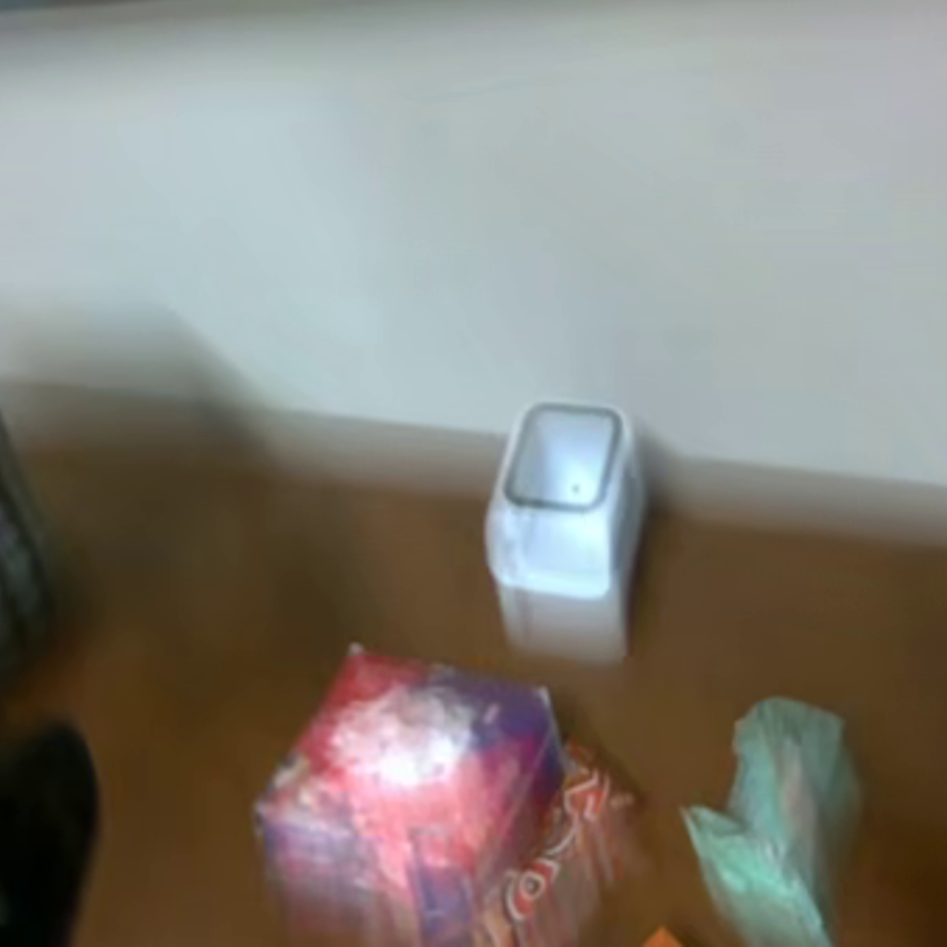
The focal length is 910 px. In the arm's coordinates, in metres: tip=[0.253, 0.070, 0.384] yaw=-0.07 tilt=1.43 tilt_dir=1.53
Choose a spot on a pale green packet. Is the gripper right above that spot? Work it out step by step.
Pale green packet: at (772, 845)
Spot straight below the gripper: below the image
Error right in the image ≈ 0.069 m
Error up in the image ≈ 0.204 m
Image right, in the arm's axes = (cos(yaw), sin(yaw)) = (cos(-0.07), sin(-0.07)) = (0.998, -0.070)
Image up, in the arm's axes = (-sin(yaw), cos(yaw)) = (0.070, 0.998)
Move = error right · image right + error up · image up = 0.069 · (0.998, -0.070) + 0.204 · (0.070, 0.998) = (0.083, 0.199) m
Target = tip + move = (0.253, 0.070) + (0.083, 0.199) = (0.336, 0.269) m
Length of the move = √(0.083² + 0.199²) = 0.216 m
Lined up (within 0.02 m)? 0.216 ≥ 0.02, so no
